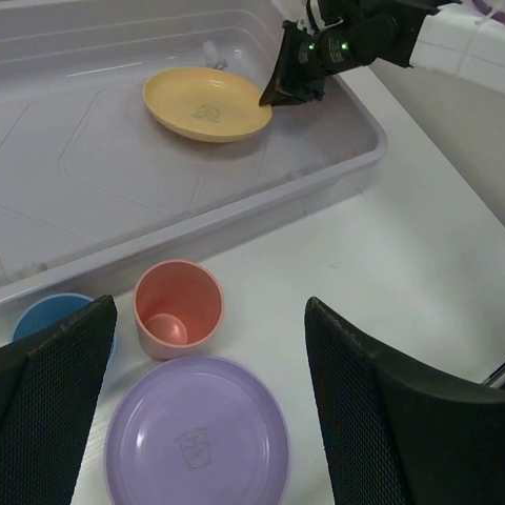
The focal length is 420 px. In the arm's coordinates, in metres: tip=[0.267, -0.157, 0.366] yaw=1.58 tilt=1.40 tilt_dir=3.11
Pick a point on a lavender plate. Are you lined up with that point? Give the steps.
Lavender plate: pixel (197, 437)
Going straight down, the gripper lands at: (139, 424)
Offset right in the image: about 0.064 m
Offset up in the image: about -0.011 m
Image right, in the arm's axes = (cos(yaw), sin(yaw)) = (cos(1.58), sin(1.58)) = (-0.009, 1.000)
Image up, in the arm's axes = (-sin(yaw), cos(yaw)) = (-1.000, -0.009)
Move = offset right * image right + offset up * image up = 0.064 * (-0.009, 1.000) + (-0.011) * (-1.000, -0.009) = (0.010, 0.064) m
Goal = tip + move = (0.267, -0.157) + (0.010, 0.064) = (0.277, -0.093) m
Length of the move = sqrt(0.010^2 + 0.064^2) = 0.065 m
Lined up (within 0.02 m)? 0.065 >= 0.02, so no
